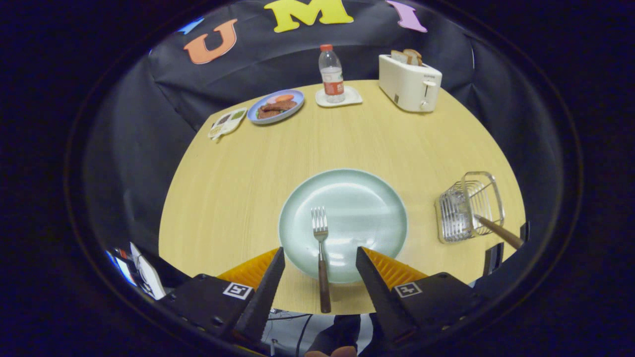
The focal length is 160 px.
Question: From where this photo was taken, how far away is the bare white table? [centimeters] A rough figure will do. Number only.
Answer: No bare white table visible

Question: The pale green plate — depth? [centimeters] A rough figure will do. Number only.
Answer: 25

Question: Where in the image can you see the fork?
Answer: (321, 248)

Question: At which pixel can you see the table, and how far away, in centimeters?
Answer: (238, 198), 30 centimetres

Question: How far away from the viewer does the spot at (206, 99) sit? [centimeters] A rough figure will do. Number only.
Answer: 56

